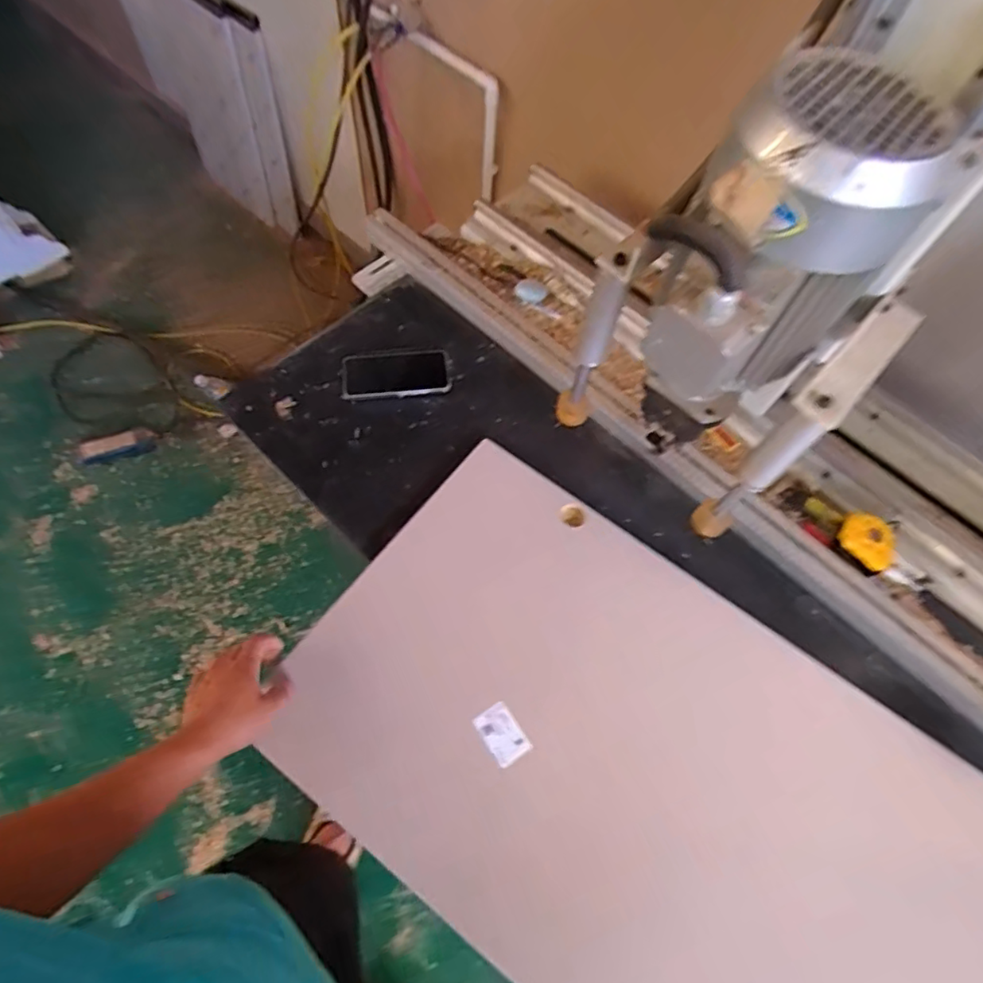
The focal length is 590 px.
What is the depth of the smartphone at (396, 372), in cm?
87.2
